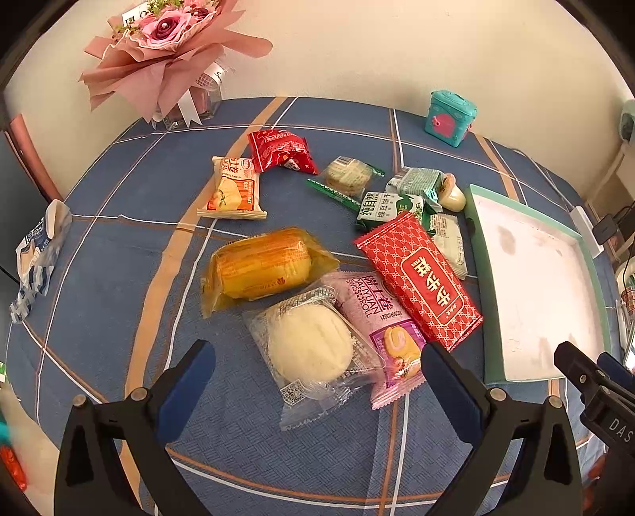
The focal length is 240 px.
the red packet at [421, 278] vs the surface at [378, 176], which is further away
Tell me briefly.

the surface at [378, 176]

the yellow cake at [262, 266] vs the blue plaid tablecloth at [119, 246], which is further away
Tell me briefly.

the blue plaid tablecloth

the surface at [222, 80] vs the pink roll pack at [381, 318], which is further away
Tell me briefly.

the surface at [222, 80]

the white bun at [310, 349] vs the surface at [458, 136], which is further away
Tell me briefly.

the surface at [458, 136]

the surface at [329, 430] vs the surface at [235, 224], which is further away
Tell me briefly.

the surface at [235, 224]

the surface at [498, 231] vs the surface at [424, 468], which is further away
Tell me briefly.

the surface at [498, 231]

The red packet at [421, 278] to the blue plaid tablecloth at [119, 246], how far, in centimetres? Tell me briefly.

Approximately 32 centimetres.

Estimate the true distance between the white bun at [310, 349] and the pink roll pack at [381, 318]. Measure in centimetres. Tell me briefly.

The distance is about 5 centimetres.

